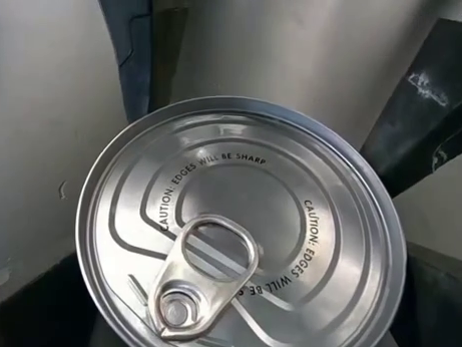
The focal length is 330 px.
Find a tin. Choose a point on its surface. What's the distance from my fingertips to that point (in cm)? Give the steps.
Where the fingertips would meet: at (232, 240), depth ≈ 11.0 cm
Tin: at (243, 255), depth ≈ 7.6 cm
Forward = object depth − fingertip depth = 7.6 − 11.0 = -3.4 cm
Right of the fingertips ≈ -0.1 cm
Down from the fingertips ≈ -0.2 cm
Total distance = √(forward² + right² + down²) = √((-3.4)² + (-0.1)² + (-0.2)²) = 3.4 cm
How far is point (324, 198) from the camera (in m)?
0.083
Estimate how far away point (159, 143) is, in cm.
9.1
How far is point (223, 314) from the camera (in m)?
0.070
